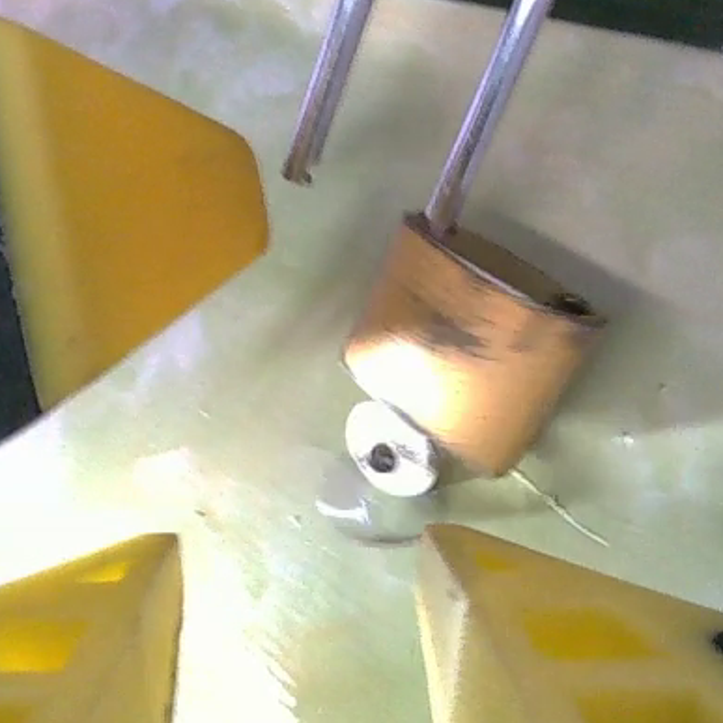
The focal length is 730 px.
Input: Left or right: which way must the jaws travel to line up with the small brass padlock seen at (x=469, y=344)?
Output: right
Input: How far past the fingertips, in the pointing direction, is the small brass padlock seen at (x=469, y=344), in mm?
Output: 13
